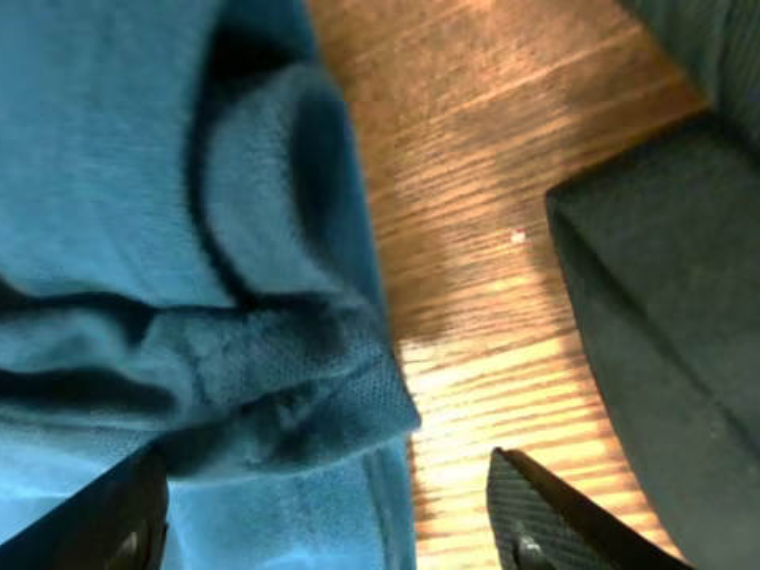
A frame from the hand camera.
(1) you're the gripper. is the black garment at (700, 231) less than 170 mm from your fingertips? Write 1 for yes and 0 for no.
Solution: 1
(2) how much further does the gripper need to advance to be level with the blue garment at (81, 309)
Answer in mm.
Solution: 35 mm
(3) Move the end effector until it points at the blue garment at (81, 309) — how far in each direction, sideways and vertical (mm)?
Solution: 61 mm left, 15 mm up
